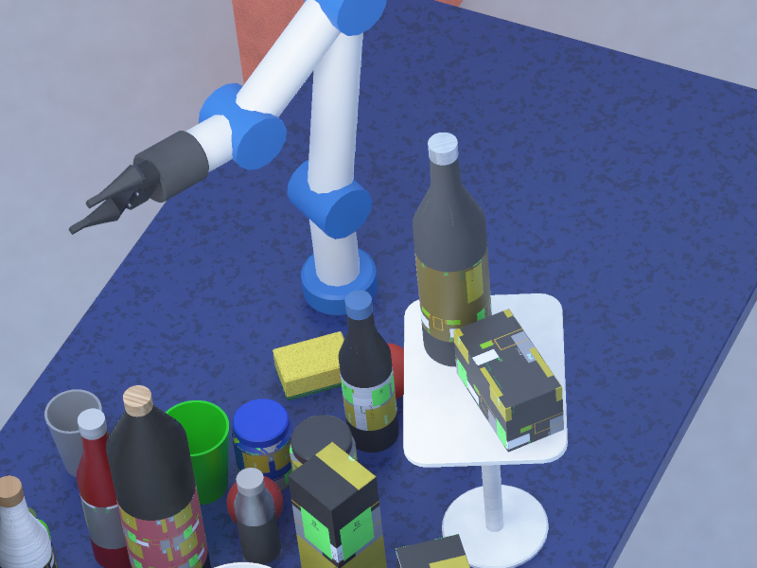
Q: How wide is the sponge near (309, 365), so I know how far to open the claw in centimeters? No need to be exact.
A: 7 cm
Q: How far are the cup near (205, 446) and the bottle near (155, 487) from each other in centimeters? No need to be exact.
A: 27 cm
